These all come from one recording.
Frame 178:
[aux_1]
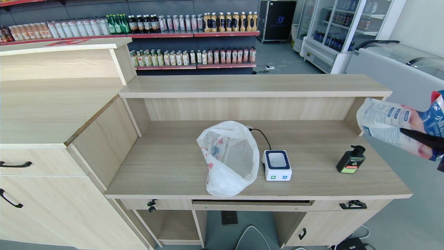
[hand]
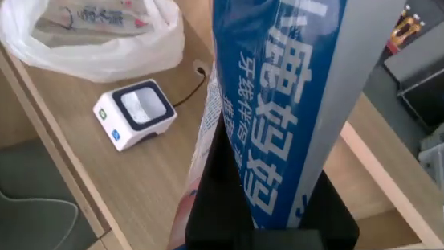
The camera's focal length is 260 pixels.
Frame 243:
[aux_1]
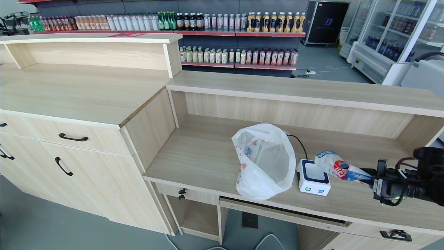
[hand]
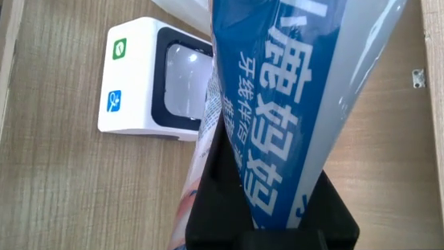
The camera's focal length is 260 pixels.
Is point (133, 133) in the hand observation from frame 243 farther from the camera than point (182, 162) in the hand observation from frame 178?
No.
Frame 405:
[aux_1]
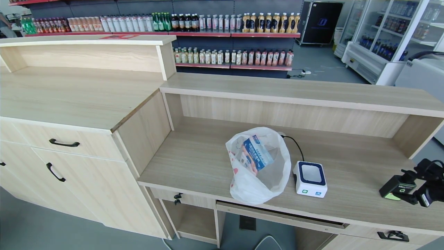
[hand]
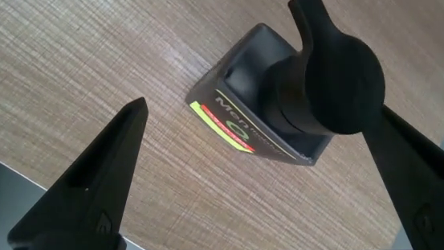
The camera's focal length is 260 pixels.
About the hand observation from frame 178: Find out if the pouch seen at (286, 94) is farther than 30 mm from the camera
Yes.
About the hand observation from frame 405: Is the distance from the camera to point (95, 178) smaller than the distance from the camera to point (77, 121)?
Yes.
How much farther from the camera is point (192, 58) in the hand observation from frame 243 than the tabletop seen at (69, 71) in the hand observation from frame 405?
81 mm.
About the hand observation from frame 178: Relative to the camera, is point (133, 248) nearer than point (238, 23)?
No.
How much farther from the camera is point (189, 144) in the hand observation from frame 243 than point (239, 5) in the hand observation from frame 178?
248 mm.
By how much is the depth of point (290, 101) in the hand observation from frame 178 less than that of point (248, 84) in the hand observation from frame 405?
52 mm.
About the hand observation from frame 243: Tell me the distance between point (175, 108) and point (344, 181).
313 mm.
